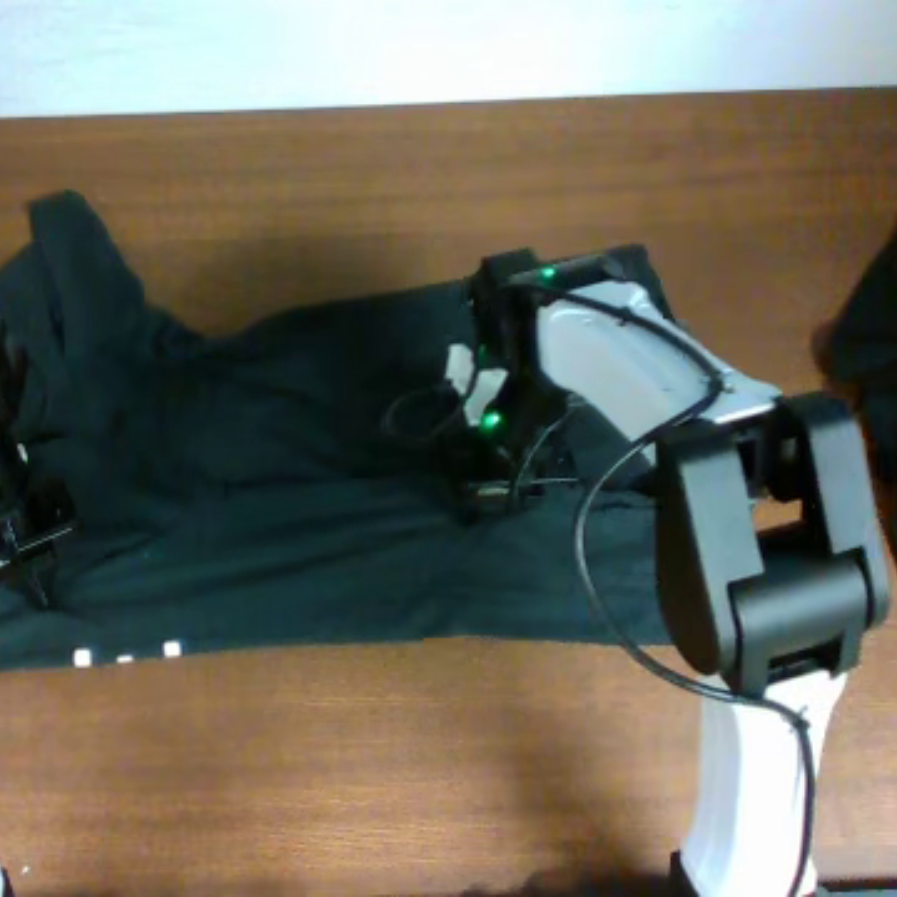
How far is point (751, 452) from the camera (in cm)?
56.5
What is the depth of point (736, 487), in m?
0.533
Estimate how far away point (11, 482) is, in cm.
80.5
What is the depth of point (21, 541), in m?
0.833
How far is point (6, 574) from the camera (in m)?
0.838
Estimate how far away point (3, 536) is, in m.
0.824
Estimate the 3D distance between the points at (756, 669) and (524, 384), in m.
0.293
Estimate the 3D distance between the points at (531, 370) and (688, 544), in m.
0.244
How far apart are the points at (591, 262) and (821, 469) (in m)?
0.244
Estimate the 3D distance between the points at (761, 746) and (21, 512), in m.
0.510
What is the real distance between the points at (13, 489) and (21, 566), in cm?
6.6
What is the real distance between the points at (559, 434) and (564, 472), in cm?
6.0
